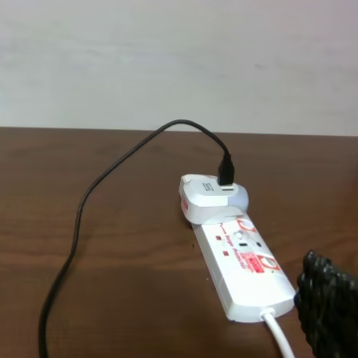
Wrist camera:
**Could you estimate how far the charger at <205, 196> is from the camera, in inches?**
13.8 in.

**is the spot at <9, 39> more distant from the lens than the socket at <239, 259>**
Yes.

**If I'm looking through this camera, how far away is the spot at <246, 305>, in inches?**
11.0 in.

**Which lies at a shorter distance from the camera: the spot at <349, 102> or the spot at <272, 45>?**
The spot at <272, 45>.

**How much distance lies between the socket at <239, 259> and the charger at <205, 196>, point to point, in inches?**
2.8 in.

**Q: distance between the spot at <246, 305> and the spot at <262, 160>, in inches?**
13.0 in.

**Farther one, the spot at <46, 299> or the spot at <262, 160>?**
The spot at <262, 160>.

